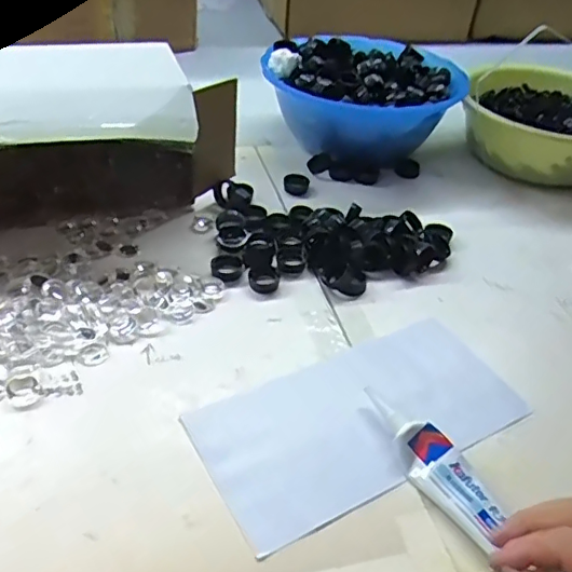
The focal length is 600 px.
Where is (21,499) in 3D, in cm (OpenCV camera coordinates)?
(-16.2, 13.1, 36.9)

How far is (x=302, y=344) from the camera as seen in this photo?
484 millimetres

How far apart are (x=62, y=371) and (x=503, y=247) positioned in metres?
0.42

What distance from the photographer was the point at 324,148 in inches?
27.67

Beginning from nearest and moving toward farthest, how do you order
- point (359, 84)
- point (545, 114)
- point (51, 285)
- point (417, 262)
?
point (51, 285) < point (417, 262) < point (359, 84) < point (545, 114)

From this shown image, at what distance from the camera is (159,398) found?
0.43 meters

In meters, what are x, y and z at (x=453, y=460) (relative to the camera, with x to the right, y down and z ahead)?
(0.110, 0.114, 0.394)

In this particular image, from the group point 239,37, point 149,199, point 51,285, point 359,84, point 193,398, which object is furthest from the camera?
point 239,37

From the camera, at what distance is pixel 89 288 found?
50.6 cm

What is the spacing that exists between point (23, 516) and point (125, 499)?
2.36 inches

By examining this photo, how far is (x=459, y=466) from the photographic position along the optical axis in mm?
391

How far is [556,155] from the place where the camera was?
0.67m

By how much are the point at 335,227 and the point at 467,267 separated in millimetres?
133

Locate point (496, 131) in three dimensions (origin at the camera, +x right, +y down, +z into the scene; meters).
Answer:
(0.243, -0.179, 0.694)

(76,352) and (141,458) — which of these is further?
(76,352)

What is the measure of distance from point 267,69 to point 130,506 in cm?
52.2

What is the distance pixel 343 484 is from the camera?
392 mm

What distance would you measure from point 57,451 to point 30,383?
0.06m

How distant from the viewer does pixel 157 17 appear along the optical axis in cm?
95.3

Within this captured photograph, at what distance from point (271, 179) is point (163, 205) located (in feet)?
0.43

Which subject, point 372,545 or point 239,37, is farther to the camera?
point 239,37

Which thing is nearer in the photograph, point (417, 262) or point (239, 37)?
point (417, 262)

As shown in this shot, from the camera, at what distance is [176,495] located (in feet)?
1.24
